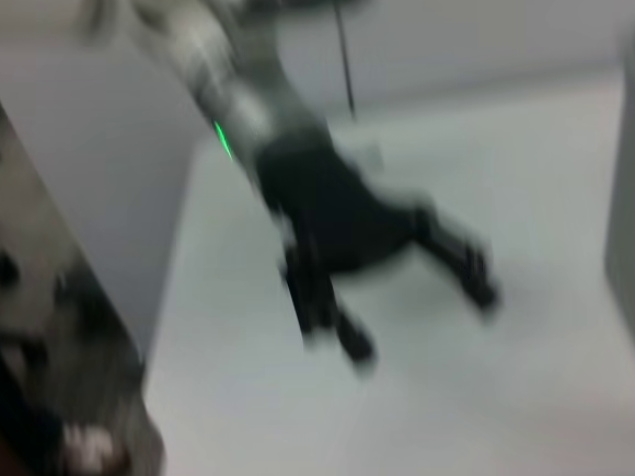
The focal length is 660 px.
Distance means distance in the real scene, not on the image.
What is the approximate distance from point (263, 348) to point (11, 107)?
48.1 centimetres

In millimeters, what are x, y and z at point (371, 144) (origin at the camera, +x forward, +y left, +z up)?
(691, -57, 97)

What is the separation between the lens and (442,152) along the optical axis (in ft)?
2.155

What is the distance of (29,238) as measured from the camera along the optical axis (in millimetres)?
2014

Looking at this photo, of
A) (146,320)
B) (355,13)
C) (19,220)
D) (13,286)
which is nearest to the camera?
(355,13)

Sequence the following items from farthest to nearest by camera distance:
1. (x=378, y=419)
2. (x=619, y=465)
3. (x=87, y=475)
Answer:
1. (x=87, y=475)
2. (x=378, y=419)
3. (x=619, y=465)

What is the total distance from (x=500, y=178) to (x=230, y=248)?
0.253m

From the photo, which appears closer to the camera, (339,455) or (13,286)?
(339,455)

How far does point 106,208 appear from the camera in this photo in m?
0.876

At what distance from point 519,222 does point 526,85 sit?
0.262 m

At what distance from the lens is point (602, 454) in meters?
0.377

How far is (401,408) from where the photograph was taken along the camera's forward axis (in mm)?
425

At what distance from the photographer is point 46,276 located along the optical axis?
6.049ft

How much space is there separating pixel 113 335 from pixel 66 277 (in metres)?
0.204

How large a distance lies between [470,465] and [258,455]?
0.129m

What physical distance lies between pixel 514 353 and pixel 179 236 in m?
0.324

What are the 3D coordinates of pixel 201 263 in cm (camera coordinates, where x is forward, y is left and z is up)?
(58.2, 10.1, -2.2)

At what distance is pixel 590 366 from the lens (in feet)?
1.397

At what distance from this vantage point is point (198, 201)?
661 millimetres

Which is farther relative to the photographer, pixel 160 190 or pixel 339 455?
pixel 160 190

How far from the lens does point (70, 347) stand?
1590 millimetres

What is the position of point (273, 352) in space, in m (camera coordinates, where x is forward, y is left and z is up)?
(0.483, 0.032, -0.084)

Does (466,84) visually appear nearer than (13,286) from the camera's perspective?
Yes
